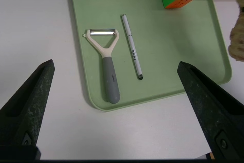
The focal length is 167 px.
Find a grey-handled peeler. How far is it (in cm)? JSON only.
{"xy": [105, 59], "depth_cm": 30.7}
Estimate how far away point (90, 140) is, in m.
0.29
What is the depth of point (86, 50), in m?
0.31
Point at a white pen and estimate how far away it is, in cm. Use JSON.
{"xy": [132, 46], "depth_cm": 33.9}
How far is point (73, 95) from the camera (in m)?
0.29
